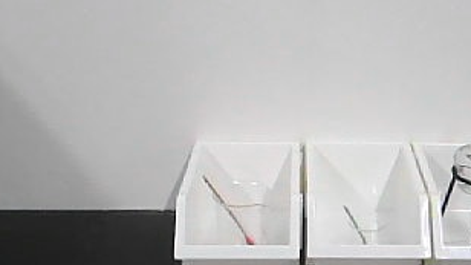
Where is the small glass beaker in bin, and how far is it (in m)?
(242, 195), 1.117 m
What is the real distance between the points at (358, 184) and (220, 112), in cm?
22.9
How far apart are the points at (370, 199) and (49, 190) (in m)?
0.485
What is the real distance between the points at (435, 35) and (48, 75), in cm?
54.9
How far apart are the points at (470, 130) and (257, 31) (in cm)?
33.9
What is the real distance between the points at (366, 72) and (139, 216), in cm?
40.2
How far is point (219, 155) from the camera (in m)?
1.101
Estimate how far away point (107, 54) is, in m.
1.047
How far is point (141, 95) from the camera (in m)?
1.074
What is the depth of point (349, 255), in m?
0.931
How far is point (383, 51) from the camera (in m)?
1.053
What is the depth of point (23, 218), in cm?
113.9
